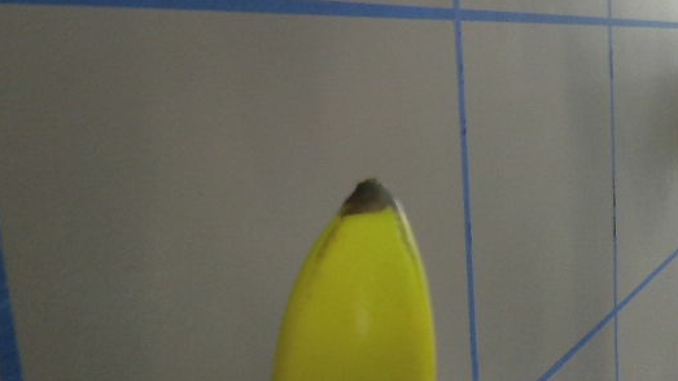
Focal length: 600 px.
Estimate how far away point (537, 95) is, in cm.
63.9
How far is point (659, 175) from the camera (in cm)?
96.7
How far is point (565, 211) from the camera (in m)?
0.704
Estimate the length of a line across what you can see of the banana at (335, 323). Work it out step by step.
Physical span ≈ 3.2 cm
Endpoints: (283, 323), (432, 323)
Span in pixels = 432 − 283 = 149 px
